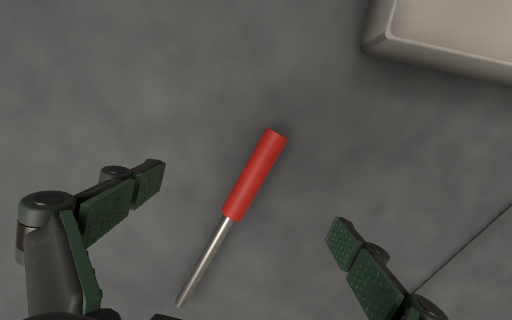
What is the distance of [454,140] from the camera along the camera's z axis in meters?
0.248

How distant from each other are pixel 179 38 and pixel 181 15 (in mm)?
22

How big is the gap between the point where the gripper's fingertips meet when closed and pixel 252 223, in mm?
116

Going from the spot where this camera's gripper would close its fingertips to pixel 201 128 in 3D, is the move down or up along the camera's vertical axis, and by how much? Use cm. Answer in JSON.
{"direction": "up", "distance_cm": 7.1}

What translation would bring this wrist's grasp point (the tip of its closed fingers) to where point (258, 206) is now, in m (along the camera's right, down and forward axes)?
(0.008, 0.024, 0.100)

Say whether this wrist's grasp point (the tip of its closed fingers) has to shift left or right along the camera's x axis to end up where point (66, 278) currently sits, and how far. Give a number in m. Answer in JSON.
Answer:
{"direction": "left", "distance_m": 0.047}

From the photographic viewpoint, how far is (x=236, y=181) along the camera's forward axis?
9.51 inches

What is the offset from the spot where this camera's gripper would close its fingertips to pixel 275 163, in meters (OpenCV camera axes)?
(0.029, -0.030, 0.087)

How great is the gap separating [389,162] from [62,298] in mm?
292

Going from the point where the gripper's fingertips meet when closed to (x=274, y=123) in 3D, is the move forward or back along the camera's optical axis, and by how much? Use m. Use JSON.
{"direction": "forward", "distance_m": 0.076}

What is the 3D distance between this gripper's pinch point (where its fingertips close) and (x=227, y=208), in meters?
0.081

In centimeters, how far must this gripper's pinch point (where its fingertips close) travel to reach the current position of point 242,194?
6.7

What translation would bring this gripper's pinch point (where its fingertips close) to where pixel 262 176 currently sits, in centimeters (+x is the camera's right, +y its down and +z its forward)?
(1.2, -1.6, 6.4)

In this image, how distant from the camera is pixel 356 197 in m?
0.264

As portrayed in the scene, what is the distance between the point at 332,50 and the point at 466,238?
30.1 cm

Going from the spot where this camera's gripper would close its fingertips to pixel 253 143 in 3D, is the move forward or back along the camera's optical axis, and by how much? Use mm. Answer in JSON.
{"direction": "forward", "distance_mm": 81}

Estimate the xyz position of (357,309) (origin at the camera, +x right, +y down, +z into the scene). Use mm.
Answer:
(147, 216, 305)

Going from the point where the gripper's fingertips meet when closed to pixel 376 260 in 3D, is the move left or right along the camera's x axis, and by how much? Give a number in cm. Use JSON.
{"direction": "right", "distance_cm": 7.5}

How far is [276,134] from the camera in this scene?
0.218 m

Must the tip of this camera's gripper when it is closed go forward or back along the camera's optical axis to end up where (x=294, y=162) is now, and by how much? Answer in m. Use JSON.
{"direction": "forward", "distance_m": 0.087}
